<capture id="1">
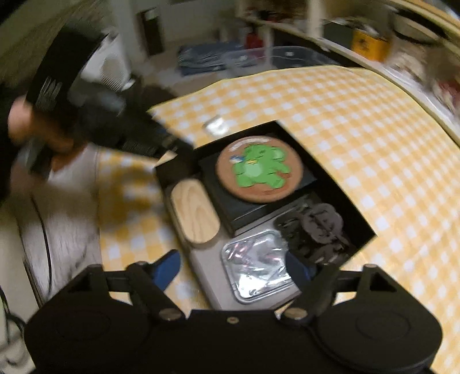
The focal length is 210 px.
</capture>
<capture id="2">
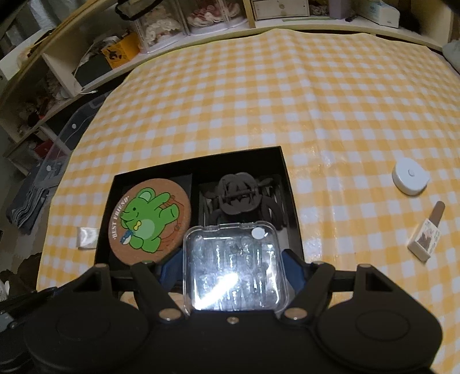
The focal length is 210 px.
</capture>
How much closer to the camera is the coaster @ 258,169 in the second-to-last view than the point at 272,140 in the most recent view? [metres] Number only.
0.047
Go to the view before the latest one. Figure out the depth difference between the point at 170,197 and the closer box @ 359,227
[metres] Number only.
0.067
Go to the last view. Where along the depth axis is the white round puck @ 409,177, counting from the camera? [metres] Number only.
0.208
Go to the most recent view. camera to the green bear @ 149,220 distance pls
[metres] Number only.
0.198
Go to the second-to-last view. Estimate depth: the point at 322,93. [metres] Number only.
0.398
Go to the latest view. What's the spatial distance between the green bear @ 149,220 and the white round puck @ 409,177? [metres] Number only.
0.315
